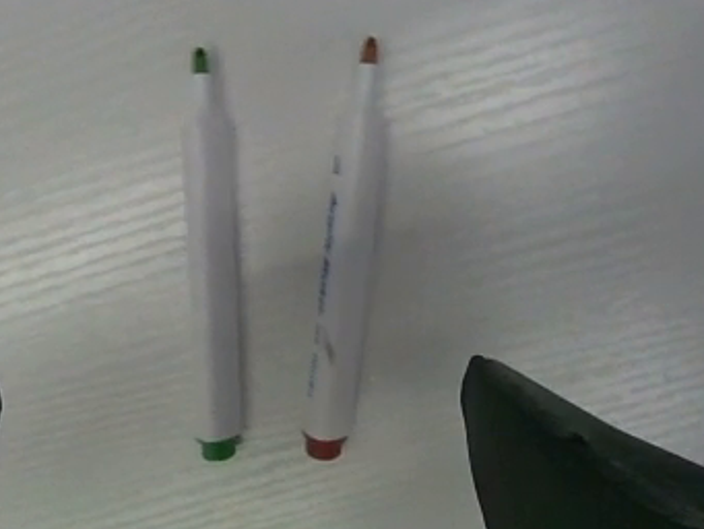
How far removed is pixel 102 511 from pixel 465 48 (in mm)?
165

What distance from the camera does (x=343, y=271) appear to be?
220 millimetres

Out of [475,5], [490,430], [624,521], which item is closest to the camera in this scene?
[624,521]

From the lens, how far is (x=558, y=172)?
0.22 meters

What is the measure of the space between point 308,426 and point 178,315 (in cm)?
4.7

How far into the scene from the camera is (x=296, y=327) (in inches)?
8.82

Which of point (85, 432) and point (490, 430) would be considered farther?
point (85, 432)

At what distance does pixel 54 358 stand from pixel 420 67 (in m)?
0.13

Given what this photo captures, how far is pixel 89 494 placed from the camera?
0.762 feet

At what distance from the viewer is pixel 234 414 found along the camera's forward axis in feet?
0.74

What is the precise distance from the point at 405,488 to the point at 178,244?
92mm

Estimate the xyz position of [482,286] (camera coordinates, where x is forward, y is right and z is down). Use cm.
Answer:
(22.1, 3.4, 0.6)

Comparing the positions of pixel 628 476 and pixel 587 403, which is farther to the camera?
pixel 587 403

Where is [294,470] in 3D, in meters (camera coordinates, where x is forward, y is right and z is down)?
(0.228, -0.016, 0.058)

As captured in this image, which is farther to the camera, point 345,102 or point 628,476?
point 345,102

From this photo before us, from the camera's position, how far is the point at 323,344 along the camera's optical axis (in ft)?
0.73

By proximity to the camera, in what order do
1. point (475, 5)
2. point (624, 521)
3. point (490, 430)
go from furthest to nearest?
point (475, 5) > point (490, 430) > point (624, 521)

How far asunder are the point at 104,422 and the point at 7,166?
79 millimetres

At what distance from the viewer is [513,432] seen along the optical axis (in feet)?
0.41

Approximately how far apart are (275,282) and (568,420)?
0.400ft

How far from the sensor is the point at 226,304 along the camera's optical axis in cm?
22.2

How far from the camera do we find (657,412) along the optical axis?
222 millimetres

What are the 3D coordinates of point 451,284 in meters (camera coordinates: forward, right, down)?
(0.221, 0.026, 0.005)
